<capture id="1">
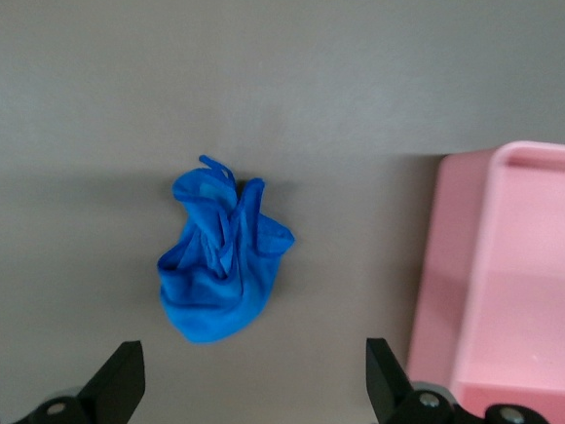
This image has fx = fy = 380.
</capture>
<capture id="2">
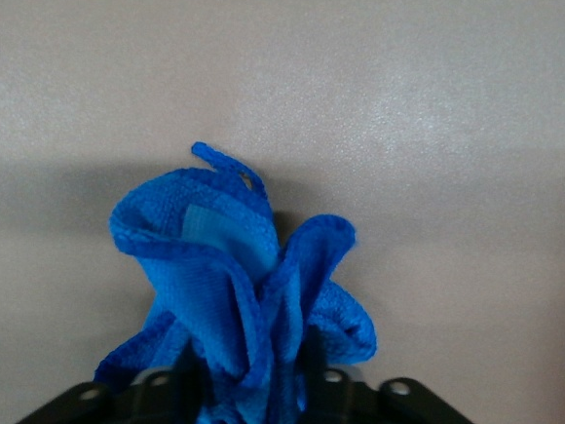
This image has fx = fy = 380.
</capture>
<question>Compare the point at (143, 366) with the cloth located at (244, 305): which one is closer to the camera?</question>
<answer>The cloth located at (244, 305).</answer>
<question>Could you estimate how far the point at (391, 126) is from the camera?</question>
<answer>15.3 cm.</answer>
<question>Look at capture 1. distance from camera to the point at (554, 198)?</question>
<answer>34.0 cm.</answer>
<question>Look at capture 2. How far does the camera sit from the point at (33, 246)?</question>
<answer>15.8 cm.</answer>
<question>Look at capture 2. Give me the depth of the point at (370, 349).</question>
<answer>14.5 cm.</answer>
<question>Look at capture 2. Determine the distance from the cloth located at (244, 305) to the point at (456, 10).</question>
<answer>13.8 cm.</answer>
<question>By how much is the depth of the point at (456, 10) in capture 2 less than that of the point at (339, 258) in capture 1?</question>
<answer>20.3 cm.</answer>
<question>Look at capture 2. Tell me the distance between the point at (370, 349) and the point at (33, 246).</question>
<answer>14.5 cm.</answer>
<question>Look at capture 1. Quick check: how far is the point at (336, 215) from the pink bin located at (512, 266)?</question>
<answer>17.1 cm.</answer>
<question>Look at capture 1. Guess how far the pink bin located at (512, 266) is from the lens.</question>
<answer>34.8 cm.</answer>
